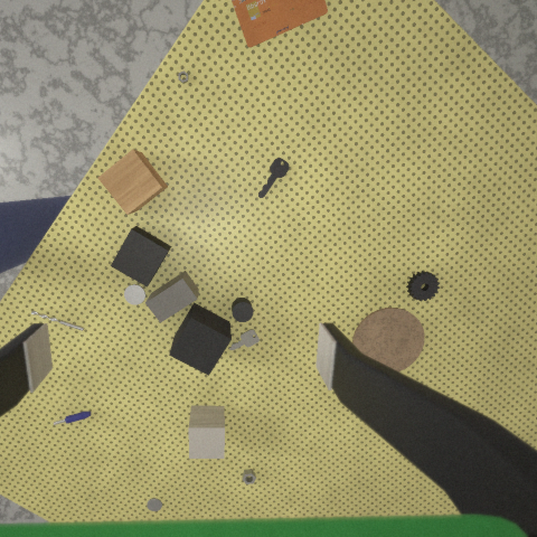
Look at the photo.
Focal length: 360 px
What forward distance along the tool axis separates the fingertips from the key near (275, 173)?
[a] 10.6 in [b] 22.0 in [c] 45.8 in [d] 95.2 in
[a] 10.6 in

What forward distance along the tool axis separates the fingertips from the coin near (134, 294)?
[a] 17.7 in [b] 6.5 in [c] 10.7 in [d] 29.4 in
[c] 10.7 in

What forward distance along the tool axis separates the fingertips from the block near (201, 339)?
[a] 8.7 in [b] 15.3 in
[a] 8.7 in

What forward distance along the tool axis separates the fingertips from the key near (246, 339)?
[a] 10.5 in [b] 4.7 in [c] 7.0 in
[a] 10.5 in

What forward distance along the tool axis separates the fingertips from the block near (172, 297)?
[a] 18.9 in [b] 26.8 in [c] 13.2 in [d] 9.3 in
[d] 9.3 in

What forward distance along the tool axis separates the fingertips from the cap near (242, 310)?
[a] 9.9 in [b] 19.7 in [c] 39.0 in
[a] 9.9 in

